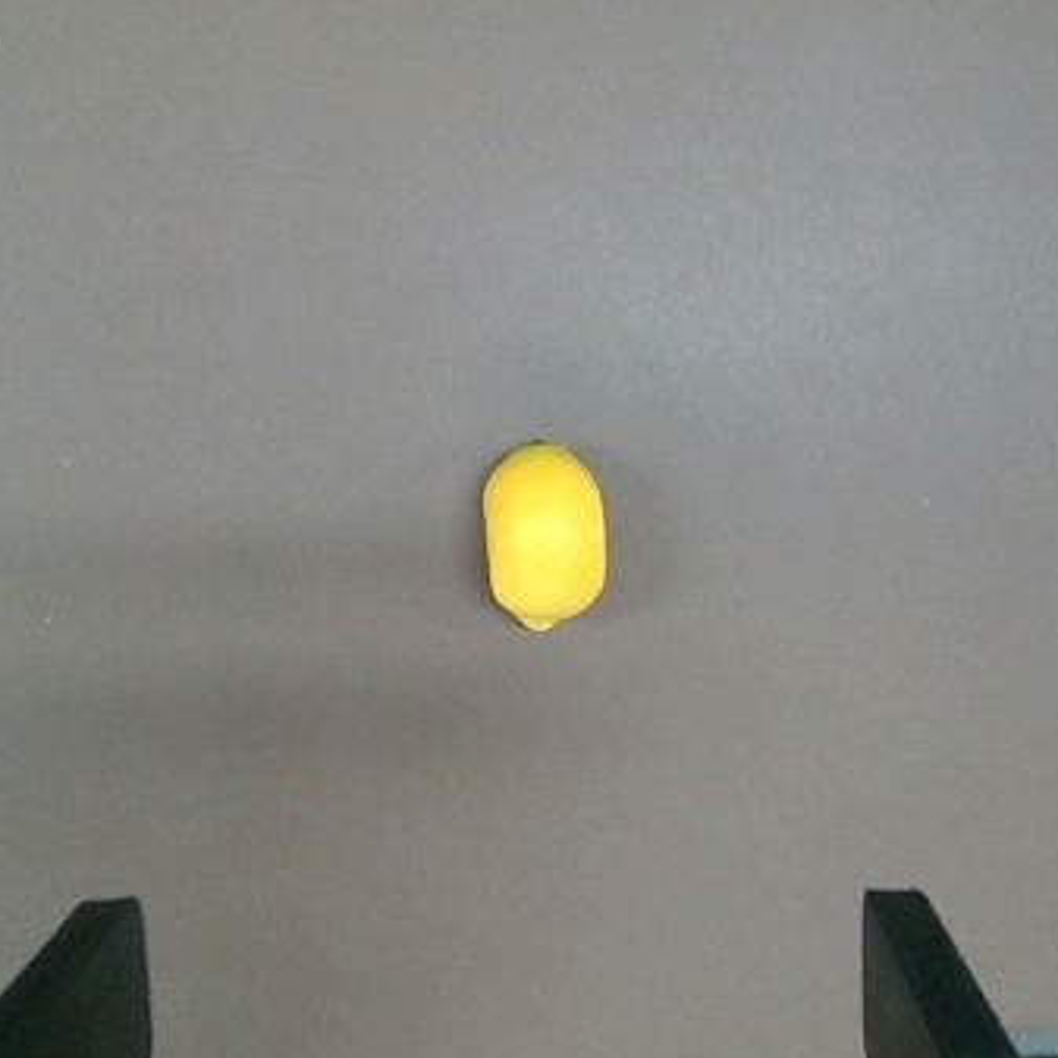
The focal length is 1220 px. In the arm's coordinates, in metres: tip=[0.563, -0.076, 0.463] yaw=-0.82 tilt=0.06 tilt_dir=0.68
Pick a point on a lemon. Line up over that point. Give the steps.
Lemon: pixel (547, 507)
Spot straight below the gripper: (551, 550)
Offset right in the picture: about -0.001 m
Offset up in the picture: about 0.020 m
Picture right, in the arm's axes = (cos(yaw), sin(yaw)) = (cos(-0.82), sin(-0.82)) = (0.682, -0.731)
Picture up, in the arm's axes = (-sin(yaw), cos(yaw)) = (0.731, 0.682)
Move = offset right * picture right + offset up * picture up = -0.001 * (0.682, -0.731) + 0.020 * (0.731, 0.682) = (0.014, 0.014) m
Target = tip + move = (0.563, -0.076) + (0.014, 0.014) = (0.577, -0.062) m
Length of the move = sqrt(0.014^2 + 0.014^2) = 0.01980 m
Lined up before moving (within 0.02 m)? 0.01980 < 0.02, so yes
